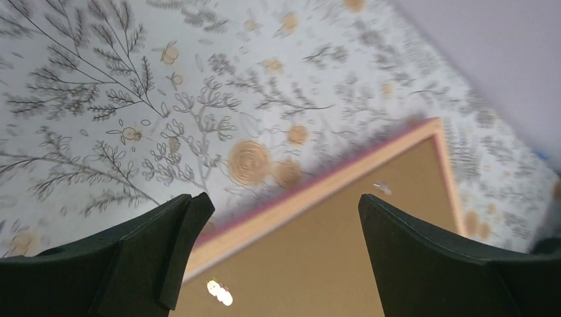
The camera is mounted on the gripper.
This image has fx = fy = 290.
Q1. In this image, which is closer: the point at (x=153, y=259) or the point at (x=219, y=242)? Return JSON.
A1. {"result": "point at (x=153, y=259)"}

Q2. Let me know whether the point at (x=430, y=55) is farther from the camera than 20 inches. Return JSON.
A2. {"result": false}

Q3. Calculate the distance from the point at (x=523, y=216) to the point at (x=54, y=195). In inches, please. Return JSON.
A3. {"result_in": 25.6}

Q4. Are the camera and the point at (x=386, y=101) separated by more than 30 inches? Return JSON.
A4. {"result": false}

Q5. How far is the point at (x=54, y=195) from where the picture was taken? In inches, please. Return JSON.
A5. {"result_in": 7.3}

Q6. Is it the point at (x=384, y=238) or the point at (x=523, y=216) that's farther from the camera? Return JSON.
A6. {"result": "point at (x=523, y=216)"}

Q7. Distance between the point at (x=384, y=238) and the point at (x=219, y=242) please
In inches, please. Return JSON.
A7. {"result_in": 6.3}

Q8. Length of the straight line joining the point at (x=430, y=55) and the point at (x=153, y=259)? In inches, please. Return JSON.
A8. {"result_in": 15.5}

